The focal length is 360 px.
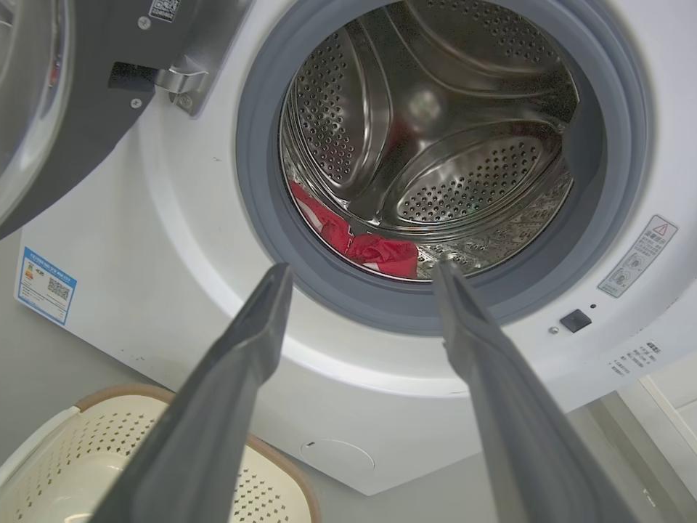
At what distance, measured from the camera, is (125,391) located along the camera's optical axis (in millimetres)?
387

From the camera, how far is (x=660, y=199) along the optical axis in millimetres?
271

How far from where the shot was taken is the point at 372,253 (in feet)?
1.689

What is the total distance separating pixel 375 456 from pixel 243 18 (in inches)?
21.49

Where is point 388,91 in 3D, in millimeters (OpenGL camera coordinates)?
(70, 299, -621)

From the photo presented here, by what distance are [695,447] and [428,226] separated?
70.23 inches

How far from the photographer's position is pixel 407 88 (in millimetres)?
613

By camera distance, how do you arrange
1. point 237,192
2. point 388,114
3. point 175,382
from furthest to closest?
point 388,114 > point 175,382 > point 237,192

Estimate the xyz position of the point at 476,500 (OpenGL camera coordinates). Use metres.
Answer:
(0.278, -0.521, -0.769)

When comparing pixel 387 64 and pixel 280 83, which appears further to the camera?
pixel 387 64

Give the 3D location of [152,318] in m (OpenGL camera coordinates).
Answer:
(-0.234, -0.068, -0.444)

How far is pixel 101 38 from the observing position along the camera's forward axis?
0.663 ft

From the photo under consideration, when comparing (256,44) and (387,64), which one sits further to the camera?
(387,64)

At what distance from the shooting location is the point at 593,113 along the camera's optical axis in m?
0.267

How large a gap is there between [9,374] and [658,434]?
2.244 m

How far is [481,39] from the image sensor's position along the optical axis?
0.549 m

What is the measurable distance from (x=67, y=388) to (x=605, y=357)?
64.3 cm

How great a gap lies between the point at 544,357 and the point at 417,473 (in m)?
0.280

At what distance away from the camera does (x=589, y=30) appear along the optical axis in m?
0.222

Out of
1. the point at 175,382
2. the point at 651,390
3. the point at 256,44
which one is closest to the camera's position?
the point at 256,44

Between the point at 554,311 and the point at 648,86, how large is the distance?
212mm

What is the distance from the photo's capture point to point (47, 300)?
46.8 centimetres
